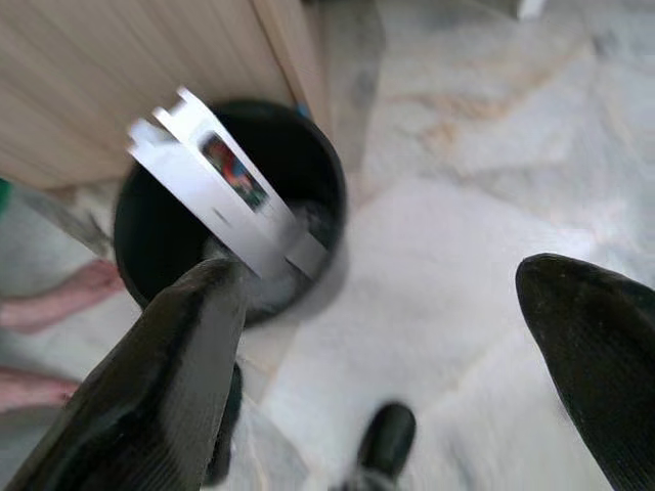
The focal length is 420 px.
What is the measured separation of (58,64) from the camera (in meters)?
0.50

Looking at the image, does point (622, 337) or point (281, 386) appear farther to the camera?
point (281, 386)

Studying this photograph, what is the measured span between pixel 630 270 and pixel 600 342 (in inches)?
28.41

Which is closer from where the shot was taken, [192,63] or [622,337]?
[622,337]

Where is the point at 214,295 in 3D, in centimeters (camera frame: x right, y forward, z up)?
(-2.1, 8.0, -1.0)

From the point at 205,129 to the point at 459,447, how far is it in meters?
0.59

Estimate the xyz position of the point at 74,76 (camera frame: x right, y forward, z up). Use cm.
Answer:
(-31.5, 52.1, 20.6)

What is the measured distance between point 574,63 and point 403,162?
1.144 ft

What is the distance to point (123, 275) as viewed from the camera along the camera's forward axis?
484 millimetres

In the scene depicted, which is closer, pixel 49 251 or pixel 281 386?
pixel 281 386

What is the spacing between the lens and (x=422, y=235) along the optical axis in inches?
27.71

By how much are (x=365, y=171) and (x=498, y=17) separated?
410 millimetres

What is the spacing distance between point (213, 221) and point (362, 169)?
289 millimetres

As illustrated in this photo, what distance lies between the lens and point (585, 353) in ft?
0.25

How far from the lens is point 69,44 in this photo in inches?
18.66

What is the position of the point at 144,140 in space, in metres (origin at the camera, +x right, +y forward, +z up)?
(-0.222, 0.510, 0.123)

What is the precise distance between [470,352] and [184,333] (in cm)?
66.1

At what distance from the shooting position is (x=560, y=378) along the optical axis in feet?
0.28

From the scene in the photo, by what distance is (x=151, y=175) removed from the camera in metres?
0.56

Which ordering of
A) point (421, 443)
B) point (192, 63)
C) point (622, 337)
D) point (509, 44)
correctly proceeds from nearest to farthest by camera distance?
point (622, 337) < point (192, 63) < point (421, 443) < point (509, 44)

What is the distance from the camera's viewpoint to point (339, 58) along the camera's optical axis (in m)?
0.84

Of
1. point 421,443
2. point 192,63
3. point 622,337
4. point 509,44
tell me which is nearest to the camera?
point 622,337

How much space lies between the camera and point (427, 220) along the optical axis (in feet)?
2.33
